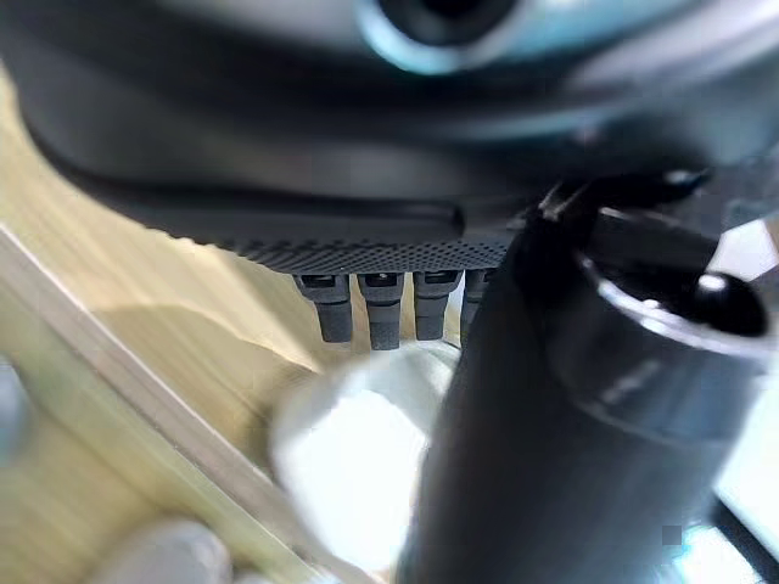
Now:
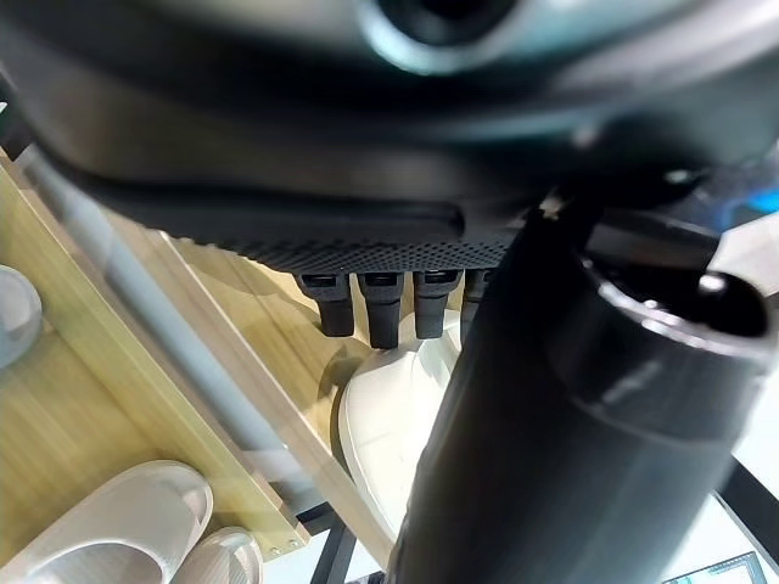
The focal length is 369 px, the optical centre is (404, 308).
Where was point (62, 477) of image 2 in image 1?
[75, 555]
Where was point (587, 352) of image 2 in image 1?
on the gripper
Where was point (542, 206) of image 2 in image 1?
on the gripper
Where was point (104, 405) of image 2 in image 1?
[104, 477]
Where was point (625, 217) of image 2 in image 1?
on the gripper
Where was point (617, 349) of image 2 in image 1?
on the gripper
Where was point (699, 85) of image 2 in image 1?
on the gripper
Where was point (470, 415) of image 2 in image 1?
on the gripper
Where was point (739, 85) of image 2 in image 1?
on the gripper
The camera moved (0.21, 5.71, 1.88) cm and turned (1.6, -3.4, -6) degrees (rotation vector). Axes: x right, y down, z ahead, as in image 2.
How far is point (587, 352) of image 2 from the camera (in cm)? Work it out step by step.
In image 1: it moves with the camera, so can't triangulate
Estimated depth ≈ 5.0 cm
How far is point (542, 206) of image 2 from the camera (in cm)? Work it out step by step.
In image 1: it moves with the camera, so can't triangulate
Estimated depth ≈ 6.0 cm
